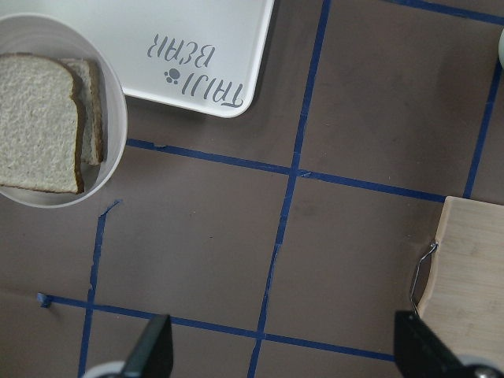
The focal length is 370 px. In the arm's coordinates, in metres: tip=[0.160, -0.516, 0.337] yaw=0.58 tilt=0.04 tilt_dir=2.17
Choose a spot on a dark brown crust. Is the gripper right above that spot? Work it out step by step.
Dark brown crust: pixel (77, 83)
Going straight down, the gripper lands at: (263, 213)
Offset right in the picture ≈ -0.174 m
Offset up in the picture ≈ 0.147 m
Picture right, in the arm's axes = (cos(yaw), sin(yaw)) = (cos(0.58), sin(0.58)) = (0.836, 0.548)
Picture up, in the arm's axes = (-sin(yaw), cos(yaw)) = (-0.548, 0.836)
Move = offset right * picture right + offset up * picture up = -0.174 * (0.836, 0.548) + 0.147 * (-0.548, 0.836) = (-0.226, 0.028) m
Goal = tip + move = (0.160, -0.516) + (-0.226, 0.028) = (-0.066, -0.488) m
Distance to move = sqrt((-0.226)^2 + 0.028^2) = 0.228 m
Lined up (within 0.02 m)? 0.228 >= 0.02, so no
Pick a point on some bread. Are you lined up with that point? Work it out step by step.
Bread: pixel (42, 113)
Going straight down, the gripper lands at: (263, 213)
Offset right in the picture ≈ -0.206 m
Offset up in the picture ≈ 0.120 m
Picture right, in the arm's axes = (cos(yaw), sin(yaw)) = (cos(0.58), sin(0.58)) = (0.836, 0.548)
Picture up, in the arm's axes = (-sin(yaw), cos(yaw)) = (-0.548, 0.836)
Move = offset right * picture right + offset up * picture up = -0.206 * (0.836, 0.548) + 0.120 * (-0.548, 0.836) = (-0.238, -0.013) m
Goal = tip + move = (0.160, -0.516) + (-0.238, -0.013) = (-0.078, -0.529) m
Distance to move = sqrt((-0.238)^2 + (-0.013)^2) = 0.238 m
Lined up (within 0.02 m)? 0.238 >= 0.02, so no
